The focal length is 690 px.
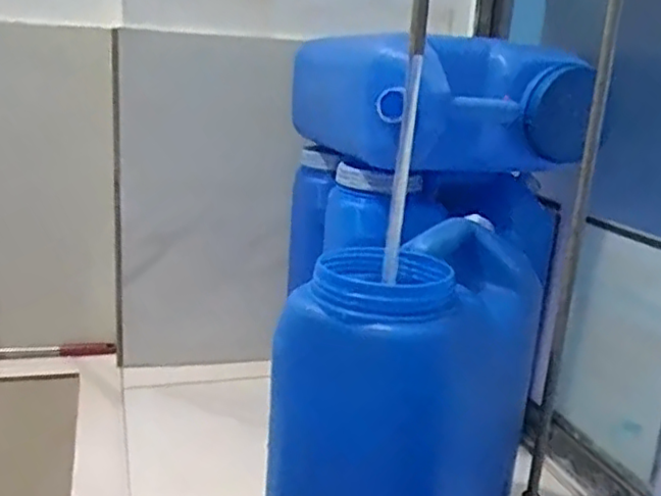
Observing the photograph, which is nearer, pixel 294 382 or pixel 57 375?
pixel 294 382

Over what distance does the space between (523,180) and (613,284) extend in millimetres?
216

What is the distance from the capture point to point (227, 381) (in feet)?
3.98

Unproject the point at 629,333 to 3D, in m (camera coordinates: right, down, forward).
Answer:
(0.396, 0.113, 0.912)

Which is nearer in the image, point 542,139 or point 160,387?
point 542,139

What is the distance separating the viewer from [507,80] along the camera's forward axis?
0.90 m

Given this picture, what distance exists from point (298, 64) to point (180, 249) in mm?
396

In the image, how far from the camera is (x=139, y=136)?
1.10 metres

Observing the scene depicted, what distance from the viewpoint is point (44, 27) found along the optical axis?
1.12 metres

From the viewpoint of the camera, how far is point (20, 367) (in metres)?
1.26

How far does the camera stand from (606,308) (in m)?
0.93

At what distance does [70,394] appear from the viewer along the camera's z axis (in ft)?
3.81

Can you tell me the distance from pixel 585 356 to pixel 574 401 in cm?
7.0

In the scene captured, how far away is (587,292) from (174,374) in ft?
2.34

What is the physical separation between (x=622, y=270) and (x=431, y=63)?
0.37 metres

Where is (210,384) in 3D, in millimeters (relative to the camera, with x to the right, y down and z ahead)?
(-211, 240, 1216)

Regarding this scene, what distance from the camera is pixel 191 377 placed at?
4.028 ft

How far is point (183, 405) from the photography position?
3.893 feet

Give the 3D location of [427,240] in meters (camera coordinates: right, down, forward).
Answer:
(0.092, -0.007, 0.655)

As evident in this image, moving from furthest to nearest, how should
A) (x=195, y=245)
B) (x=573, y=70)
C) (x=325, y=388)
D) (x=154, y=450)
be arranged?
1. (x=195, y=245)
2. (x=154, y=450)
3. (x=573, y=70)
4. (x=325, y=388)

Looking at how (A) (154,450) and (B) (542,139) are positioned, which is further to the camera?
(A) (154,450)

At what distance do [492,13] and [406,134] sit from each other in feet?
2.54

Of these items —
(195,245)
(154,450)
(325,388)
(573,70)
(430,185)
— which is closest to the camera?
(325,388)
